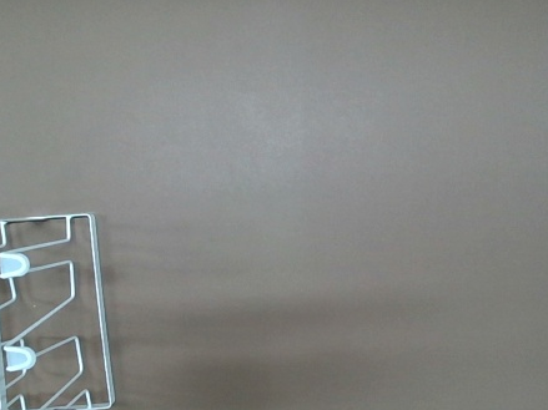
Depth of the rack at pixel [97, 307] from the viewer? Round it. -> 54cm
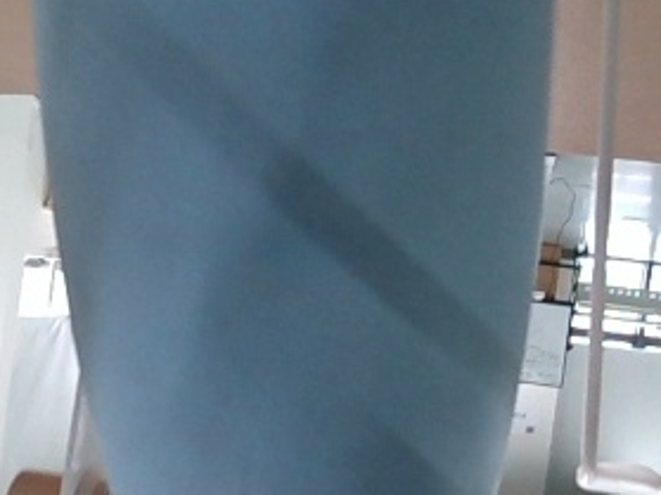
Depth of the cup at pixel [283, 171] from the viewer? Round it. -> 10cm
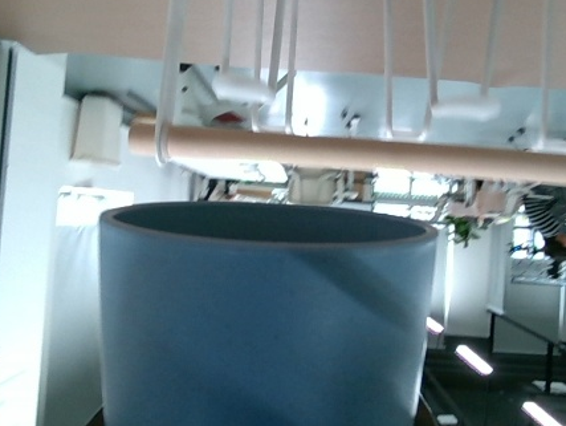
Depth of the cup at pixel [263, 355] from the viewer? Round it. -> 9cm
